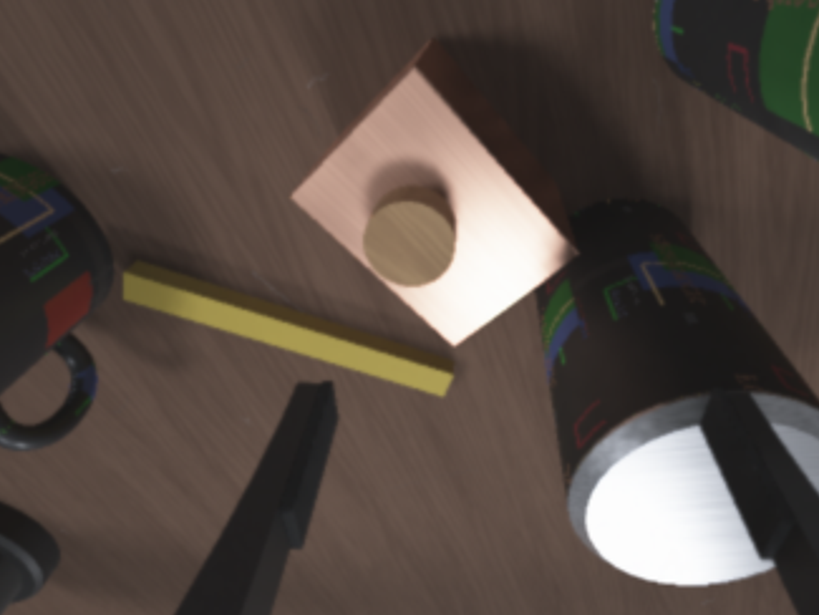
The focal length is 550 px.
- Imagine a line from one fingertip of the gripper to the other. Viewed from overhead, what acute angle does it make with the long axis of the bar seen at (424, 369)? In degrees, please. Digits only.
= 20
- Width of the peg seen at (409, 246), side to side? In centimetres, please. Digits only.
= 2.5
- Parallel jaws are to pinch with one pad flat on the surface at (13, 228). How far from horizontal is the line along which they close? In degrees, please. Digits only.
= 0
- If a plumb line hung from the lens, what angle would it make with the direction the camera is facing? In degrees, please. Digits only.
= 32
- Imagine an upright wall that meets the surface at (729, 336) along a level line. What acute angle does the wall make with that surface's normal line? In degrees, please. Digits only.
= 90
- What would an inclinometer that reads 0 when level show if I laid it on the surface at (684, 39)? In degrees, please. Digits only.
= 90
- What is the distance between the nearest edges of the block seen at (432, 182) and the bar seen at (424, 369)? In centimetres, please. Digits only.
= 5.1
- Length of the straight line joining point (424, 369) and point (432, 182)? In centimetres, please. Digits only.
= 11.7
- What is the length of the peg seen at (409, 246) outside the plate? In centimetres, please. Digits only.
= 1.2
